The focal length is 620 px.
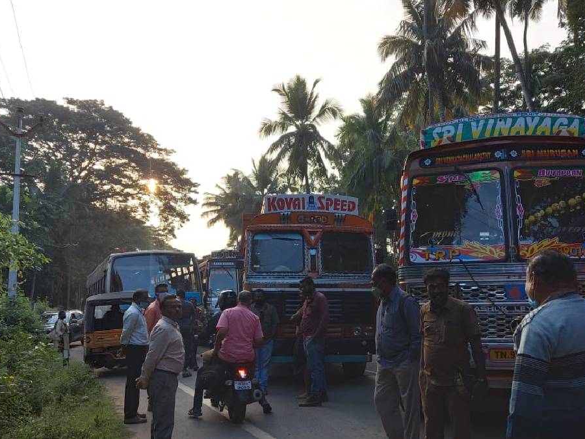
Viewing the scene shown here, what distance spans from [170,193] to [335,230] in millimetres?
30088

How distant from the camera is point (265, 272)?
12.0 meters

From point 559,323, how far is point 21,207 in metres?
31.5

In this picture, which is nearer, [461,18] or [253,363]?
[253,363]

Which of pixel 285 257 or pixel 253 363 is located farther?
pixel 285 257

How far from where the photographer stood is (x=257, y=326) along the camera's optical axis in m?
8.57

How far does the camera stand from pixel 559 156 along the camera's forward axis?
6.97m

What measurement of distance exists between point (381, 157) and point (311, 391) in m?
22.8

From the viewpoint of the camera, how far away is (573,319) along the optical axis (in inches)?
113

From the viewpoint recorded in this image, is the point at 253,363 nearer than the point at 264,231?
Yes

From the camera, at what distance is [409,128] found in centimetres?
2938

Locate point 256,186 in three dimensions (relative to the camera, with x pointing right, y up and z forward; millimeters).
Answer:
(-2798, 2583, 48287)

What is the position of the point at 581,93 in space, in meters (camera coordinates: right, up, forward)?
(7.86, 3.41, 16.48)

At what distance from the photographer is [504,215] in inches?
275

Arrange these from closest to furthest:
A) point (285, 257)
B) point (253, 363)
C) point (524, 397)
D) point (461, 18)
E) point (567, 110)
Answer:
point (524, 397) → point (253, 363) → point (285, 257) → point (567, 110) → point (461, 18)

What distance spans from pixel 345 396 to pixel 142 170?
32.2 meters

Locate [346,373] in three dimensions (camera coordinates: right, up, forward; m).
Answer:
(1.09, -3.10, 12.39)

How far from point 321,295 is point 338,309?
204 cm

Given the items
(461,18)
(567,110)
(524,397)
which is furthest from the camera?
(461,18)

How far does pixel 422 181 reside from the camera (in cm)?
740

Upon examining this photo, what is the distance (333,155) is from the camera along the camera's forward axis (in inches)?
1265

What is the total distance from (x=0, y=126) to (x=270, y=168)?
15.6 metres

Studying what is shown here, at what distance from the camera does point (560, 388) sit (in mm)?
2781
